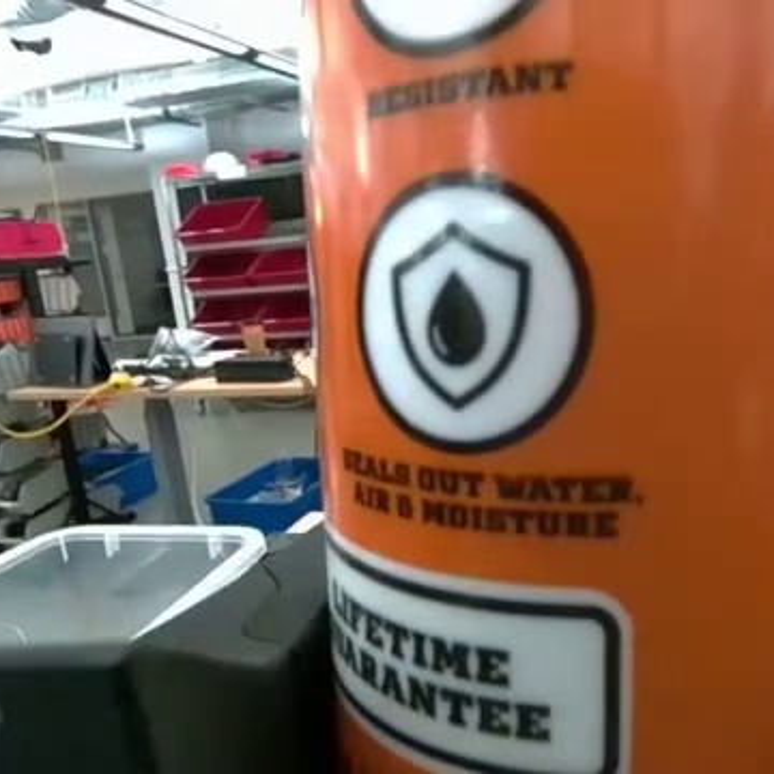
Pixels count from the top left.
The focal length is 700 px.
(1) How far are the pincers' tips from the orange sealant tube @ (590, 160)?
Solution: 7 cm
